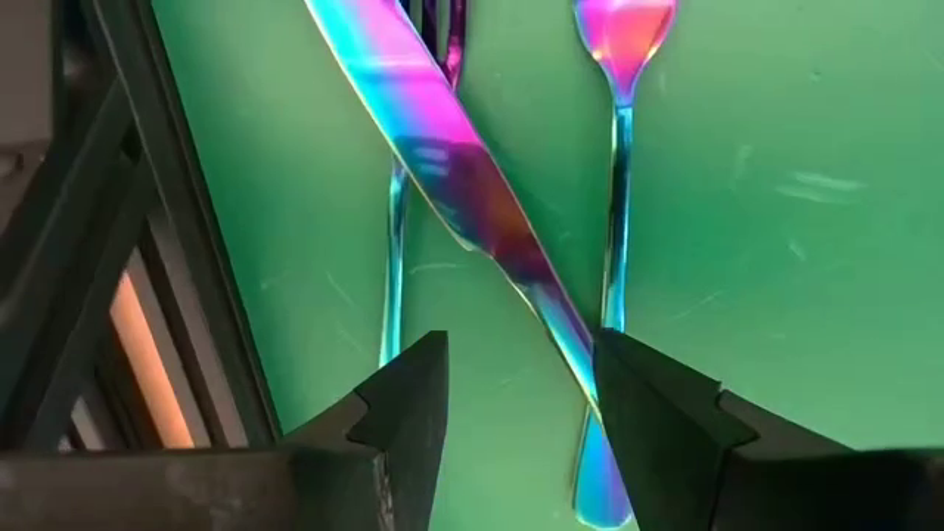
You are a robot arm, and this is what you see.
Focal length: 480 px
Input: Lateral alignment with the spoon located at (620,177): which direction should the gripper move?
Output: right
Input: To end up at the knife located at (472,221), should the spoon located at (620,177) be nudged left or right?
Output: left
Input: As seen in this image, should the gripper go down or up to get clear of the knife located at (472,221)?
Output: down
